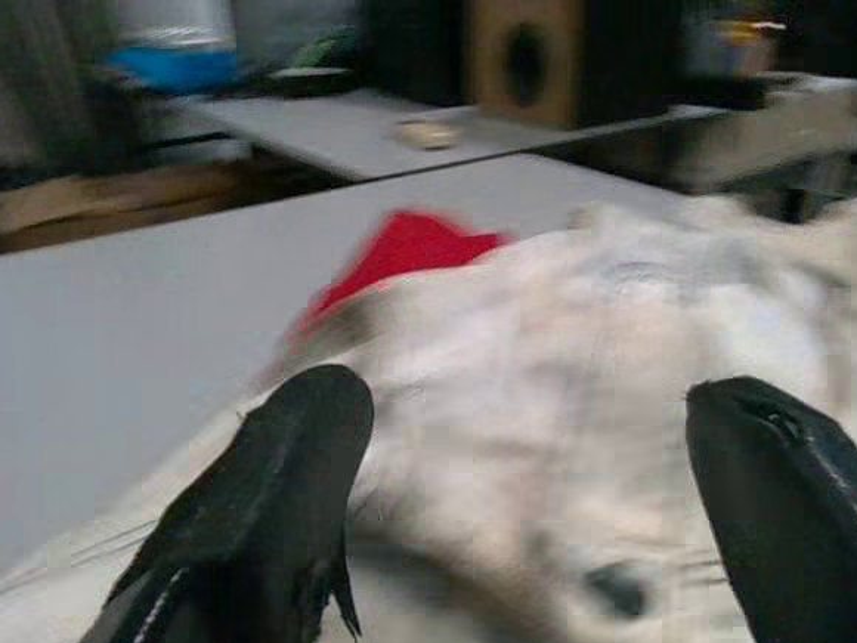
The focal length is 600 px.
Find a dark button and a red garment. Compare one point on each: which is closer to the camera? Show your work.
Dark button: pixel (618, 583), depth: about 15.8 cm
Red garment: pixel (415, 240), depth: about 41.6 cm
Comparison: 15.8 < 41.6
Closer to the camera: dark button
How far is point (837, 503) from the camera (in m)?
0.065
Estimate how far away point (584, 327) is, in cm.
21.5
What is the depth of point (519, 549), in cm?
15.6
